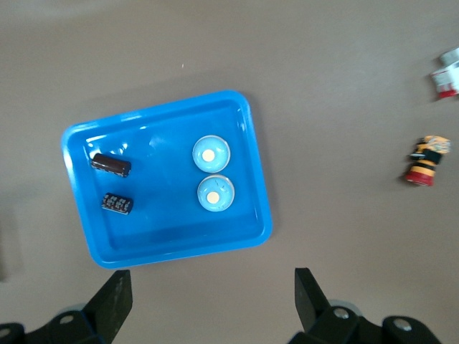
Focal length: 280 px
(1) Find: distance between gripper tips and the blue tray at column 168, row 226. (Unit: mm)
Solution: 362
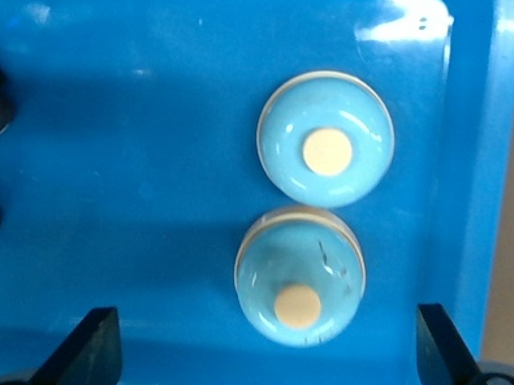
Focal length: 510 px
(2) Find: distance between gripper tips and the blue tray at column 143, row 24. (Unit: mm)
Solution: 150
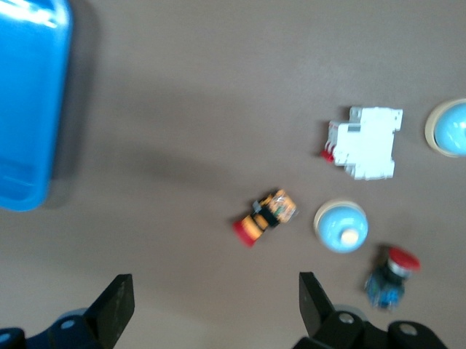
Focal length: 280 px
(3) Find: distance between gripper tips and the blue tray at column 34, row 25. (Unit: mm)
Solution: 339
